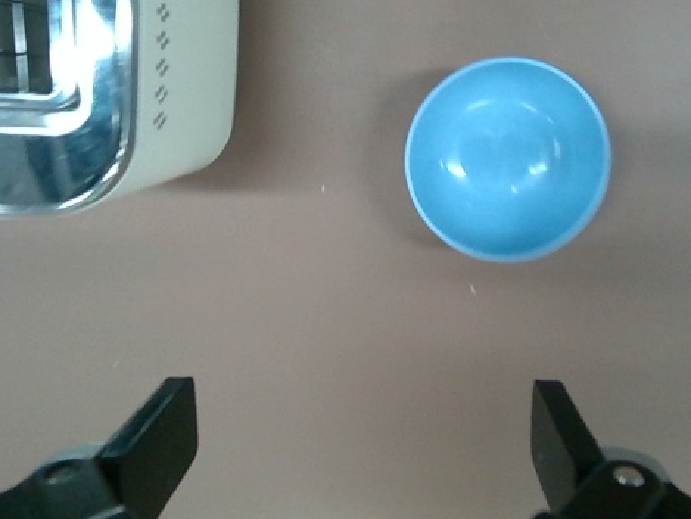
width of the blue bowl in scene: 13.7 cm.
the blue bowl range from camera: 41.0 cm.
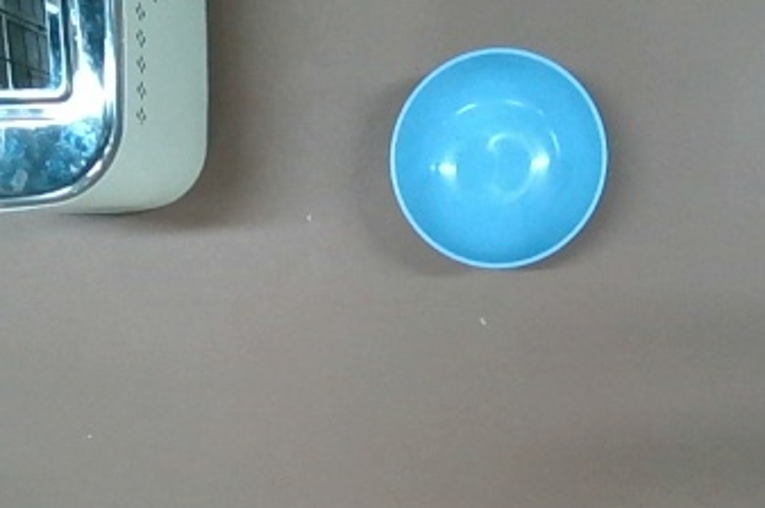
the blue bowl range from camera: 58.0 cm.
